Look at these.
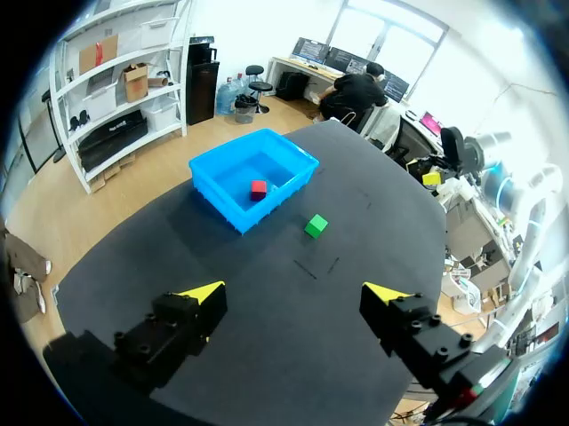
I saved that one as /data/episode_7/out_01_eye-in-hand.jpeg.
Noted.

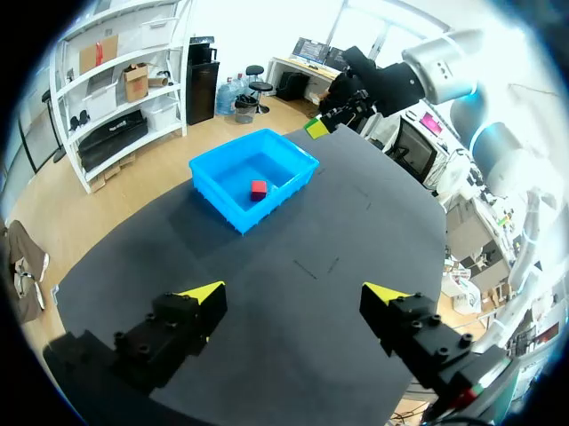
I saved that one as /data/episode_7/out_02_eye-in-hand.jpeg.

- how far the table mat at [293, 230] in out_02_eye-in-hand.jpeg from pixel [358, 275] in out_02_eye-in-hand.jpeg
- 6.3 inches
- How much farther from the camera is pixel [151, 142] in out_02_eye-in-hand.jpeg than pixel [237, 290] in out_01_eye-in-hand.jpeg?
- 41.6 inches
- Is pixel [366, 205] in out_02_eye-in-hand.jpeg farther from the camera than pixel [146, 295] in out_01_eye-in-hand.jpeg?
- yes
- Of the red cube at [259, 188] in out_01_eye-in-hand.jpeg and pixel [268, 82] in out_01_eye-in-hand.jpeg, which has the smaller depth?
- the red cube at [259, 188] in out_01_eye-in-hand.jpeg
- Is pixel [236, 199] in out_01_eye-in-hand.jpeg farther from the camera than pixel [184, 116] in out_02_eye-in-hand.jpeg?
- no
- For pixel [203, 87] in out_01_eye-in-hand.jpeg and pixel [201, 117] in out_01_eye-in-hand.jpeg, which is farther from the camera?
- pixel [201, 117] in out_01_eye-in-hand.jpeg
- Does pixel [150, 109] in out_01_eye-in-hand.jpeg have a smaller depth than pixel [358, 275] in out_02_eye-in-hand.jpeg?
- no
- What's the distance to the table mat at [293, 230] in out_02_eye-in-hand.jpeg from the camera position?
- 14.5 inches
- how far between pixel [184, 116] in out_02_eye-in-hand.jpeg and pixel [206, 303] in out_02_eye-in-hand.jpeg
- 73.5 inches
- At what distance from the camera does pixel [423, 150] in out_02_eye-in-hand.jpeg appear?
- 42.5 inches
